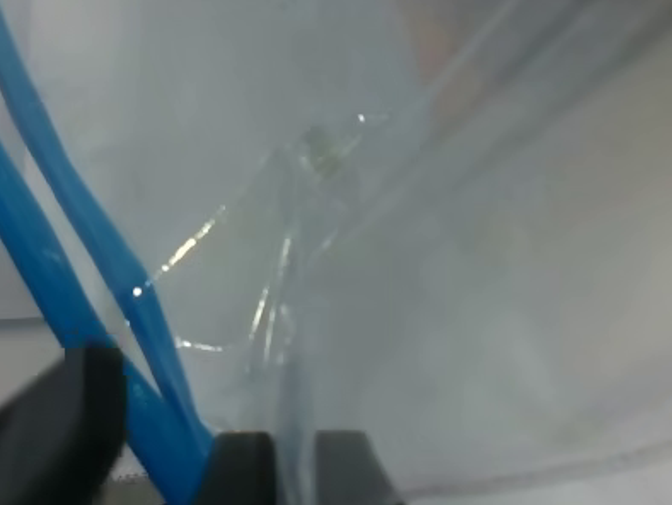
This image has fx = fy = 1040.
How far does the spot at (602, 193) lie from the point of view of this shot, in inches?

11.1 in

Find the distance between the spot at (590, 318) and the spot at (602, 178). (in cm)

3.7 cm

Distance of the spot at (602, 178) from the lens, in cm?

28.2 cm

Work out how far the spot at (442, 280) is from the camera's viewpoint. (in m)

0.318 m

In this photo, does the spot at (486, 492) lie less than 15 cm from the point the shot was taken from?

nope

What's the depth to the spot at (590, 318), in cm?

28.5 cm

